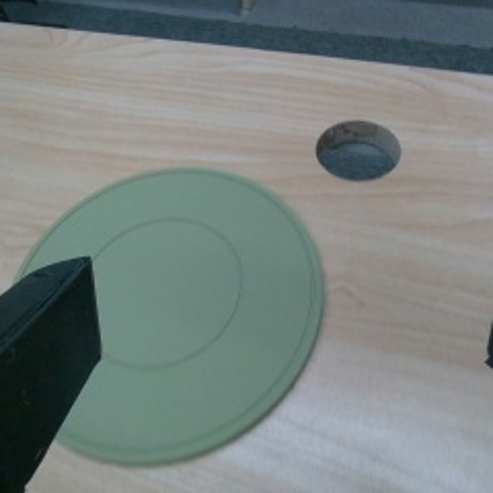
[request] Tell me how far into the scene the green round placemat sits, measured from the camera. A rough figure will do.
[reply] 0.23 metres
